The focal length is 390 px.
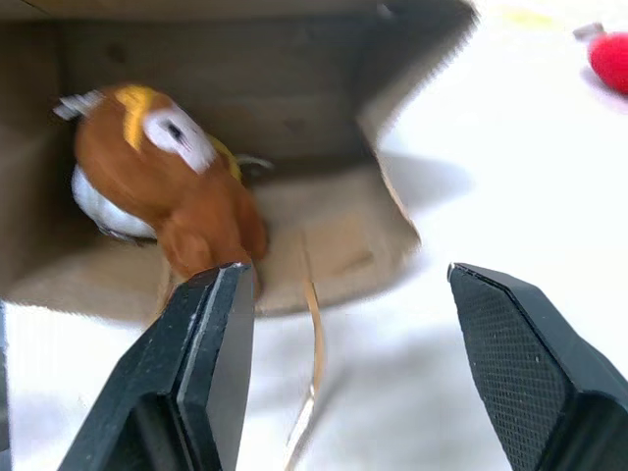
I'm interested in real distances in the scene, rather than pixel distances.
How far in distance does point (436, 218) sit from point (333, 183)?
0.219 ft

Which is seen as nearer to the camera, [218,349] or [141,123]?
[218,349]

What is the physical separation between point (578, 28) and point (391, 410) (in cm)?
47.1

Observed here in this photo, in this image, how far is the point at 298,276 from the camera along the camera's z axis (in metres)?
0.200

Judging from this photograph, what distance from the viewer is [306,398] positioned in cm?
16.8

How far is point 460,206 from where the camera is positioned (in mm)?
246

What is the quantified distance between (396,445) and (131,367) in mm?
130

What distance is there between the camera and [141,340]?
0.065 m

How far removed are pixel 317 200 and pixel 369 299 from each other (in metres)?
0.069

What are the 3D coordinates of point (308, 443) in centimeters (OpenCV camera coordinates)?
(-0.2, 8.4, 15.8)

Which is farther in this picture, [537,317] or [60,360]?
[60,360]

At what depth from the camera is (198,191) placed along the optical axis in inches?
6.80

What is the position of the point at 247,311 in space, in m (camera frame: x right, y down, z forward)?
(-0.015, 0.016, 0.085)

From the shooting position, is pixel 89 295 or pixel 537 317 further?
pixel 89 295

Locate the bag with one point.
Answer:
[295, 79]

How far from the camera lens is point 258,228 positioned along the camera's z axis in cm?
19.9

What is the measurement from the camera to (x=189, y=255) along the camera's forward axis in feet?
0.546

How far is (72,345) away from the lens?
0.608ft
